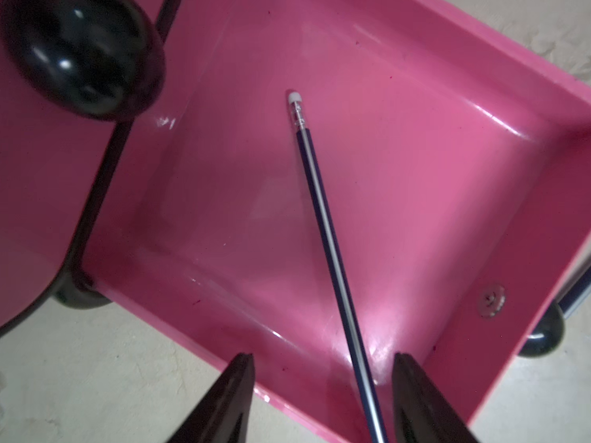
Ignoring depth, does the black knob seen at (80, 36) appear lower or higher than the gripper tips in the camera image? higher
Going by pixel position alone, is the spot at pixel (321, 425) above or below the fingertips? below
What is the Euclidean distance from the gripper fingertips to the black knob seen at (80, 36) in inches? 4.3
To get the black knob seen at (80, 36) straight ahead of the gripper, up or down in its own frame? up
